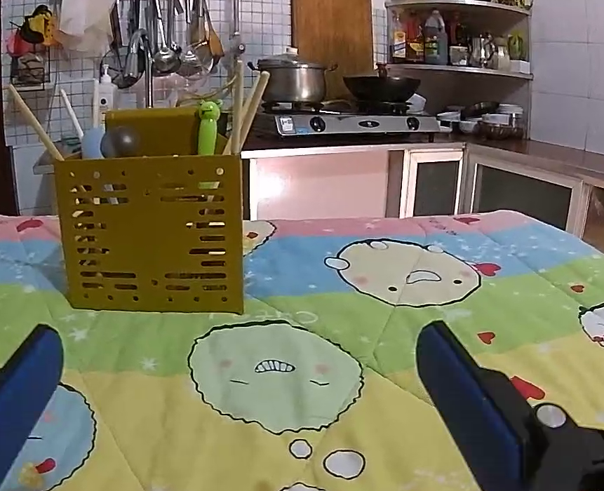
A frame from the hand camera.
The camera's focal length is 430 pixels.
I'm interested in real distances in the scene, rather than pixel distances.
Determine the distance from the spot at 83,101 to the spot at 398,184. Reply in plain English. A string stretched from the spot at 83,101 to the spot at 398,184 would measure 4.0 ft.
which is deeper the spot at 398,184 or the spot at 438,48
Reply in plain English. Of the spot at 398,184 and the spot at 438,48, the one with the larger depth is the spot at 438,48.
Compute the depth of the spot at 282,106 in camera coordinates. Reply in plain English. Measured from the camera, the spot at 282,106 is 4.7 ft away.
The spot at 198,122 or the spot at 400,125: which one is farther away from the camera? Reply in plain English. Comparing the spot at 198,122 with the spot at 400,125, the object at greater depth is the spot at 400,125.
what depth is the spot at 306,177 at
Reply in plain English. The spot at 306,177 is at a depth of 4.6 ft.
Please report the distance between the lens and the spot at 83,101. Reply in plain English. The spot at 83,101 lies at roughly 4.7 ft from the camera.
